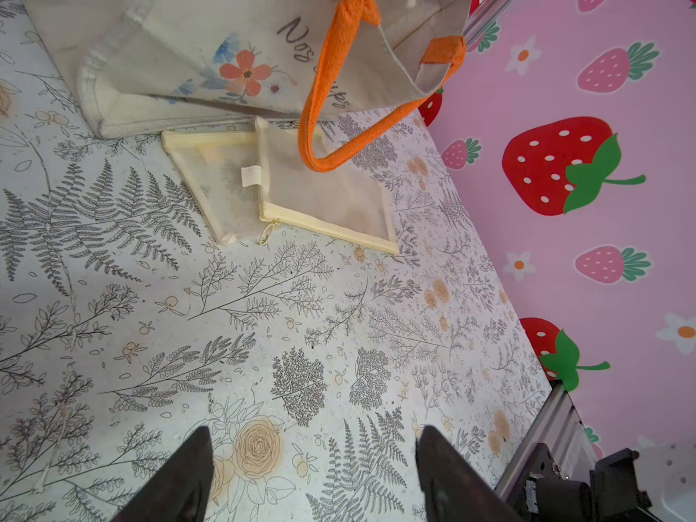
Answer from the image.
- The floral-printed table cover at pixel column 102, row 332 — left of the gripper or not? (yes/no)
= Yes
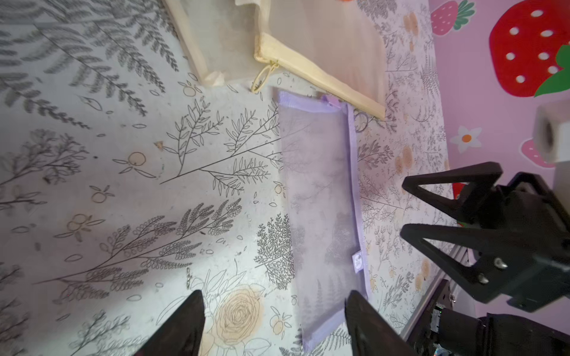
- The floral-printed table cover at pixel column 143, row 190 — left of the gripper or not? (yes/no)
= Yes
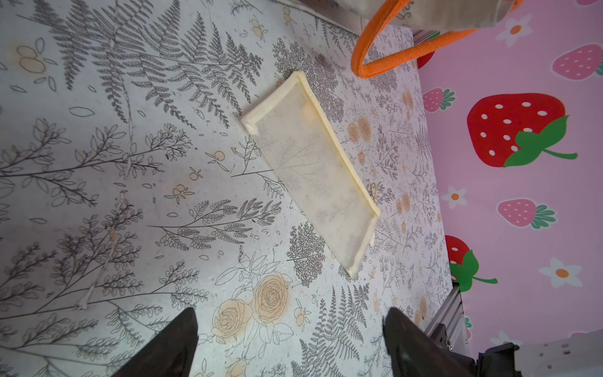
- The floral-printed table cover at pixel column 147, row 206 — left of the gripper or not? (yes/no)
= Yes
